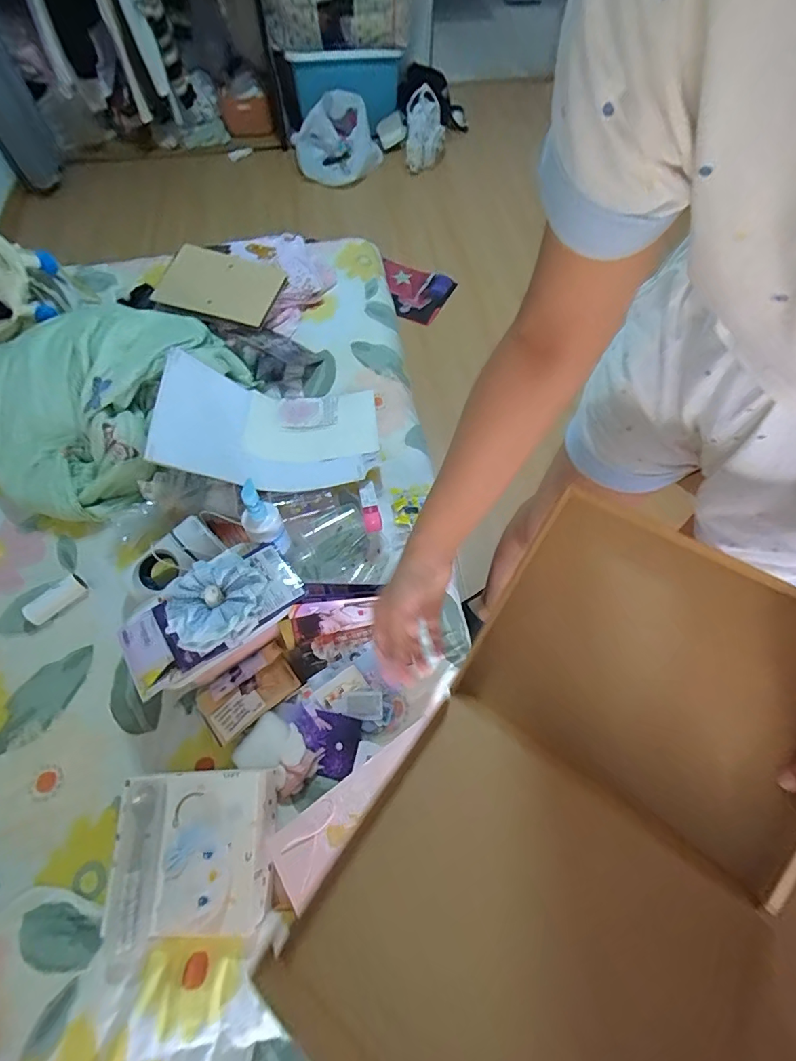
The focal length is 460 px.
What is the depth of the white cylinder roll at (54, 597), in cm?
86.6
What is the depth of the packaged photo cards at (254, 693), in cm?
78.6
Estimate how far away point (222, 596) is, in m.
0.664
